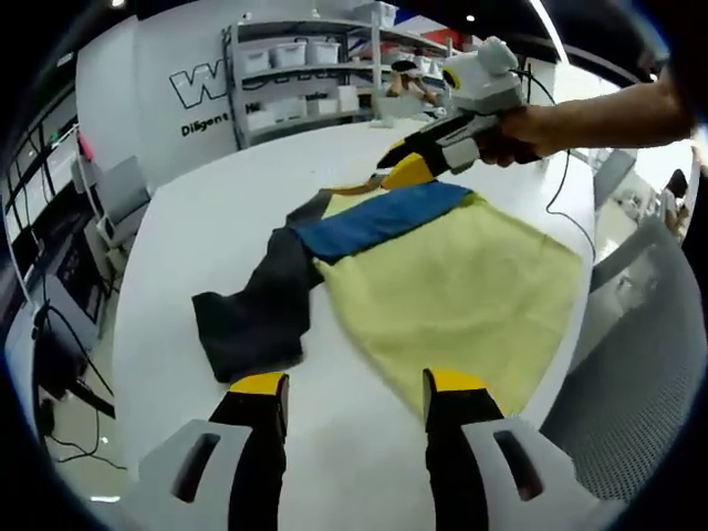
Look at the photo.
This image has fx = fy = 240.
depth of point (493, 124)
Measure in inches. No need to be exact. 6 inches
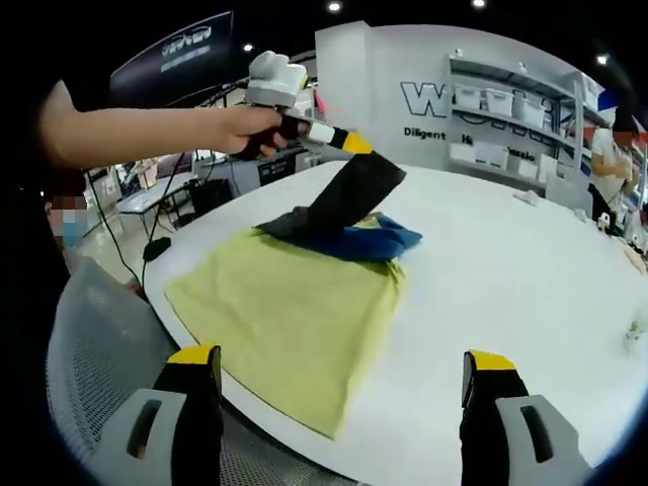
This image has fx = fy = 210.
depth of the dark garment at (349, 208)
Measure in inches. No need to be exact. 14 inches
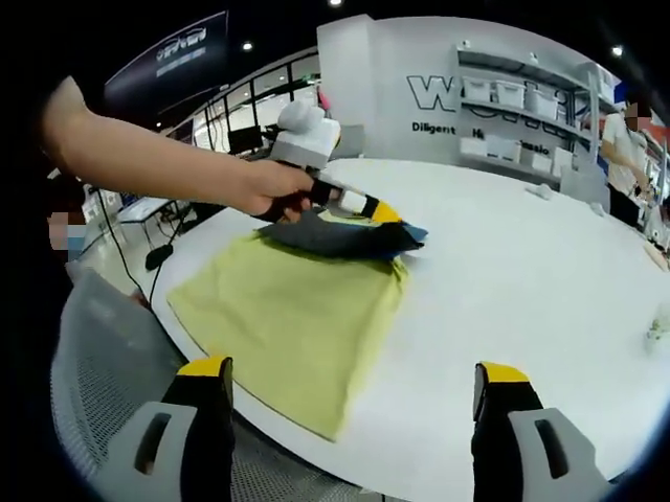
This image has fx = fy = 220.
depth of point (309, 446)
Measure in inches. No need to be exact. 5 inches
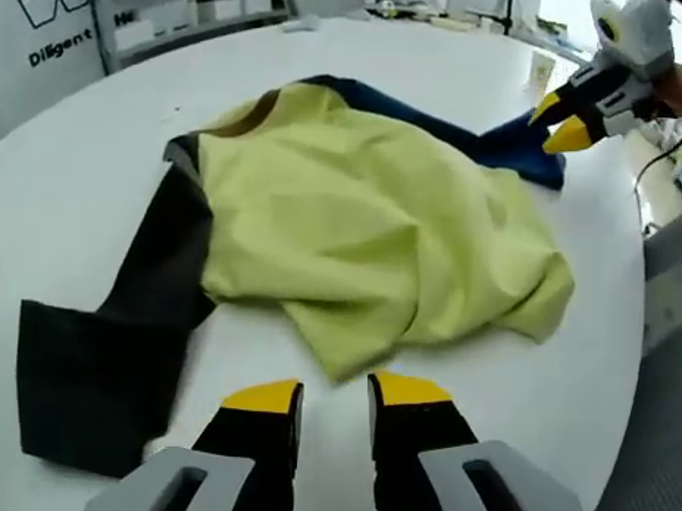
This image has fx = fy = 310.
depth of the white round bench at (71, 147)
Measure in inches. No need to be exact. 13 inches
